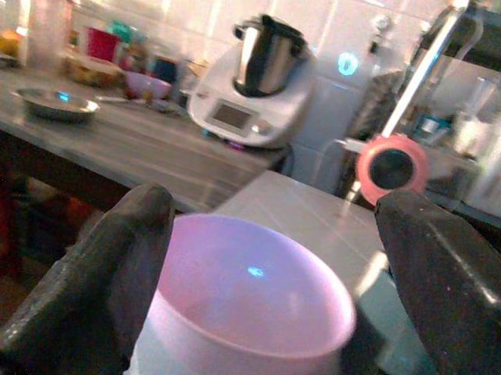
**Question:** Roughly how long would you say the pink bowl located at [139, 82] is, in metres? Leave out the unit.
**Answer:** 0.130

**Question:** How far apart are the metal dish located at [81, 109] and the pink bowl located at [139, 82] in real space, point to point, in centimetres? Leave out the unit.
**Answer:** 41.2

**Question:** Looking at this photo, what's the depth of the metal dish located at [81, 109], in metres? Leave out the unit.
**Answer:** 0.639

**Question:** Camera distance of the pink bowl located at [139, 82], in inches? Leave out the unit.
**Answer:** 39.9

